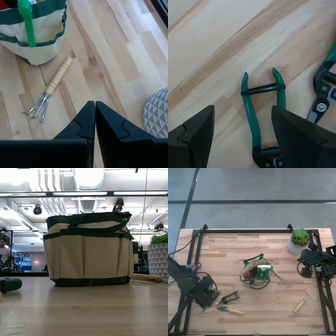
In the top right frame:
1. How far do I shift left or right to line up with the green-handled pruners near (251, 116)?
1.4 centimetres to the right, approximately.
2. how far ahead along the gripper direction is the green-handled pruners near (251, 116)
5.2 centimetres in the pointing direction.
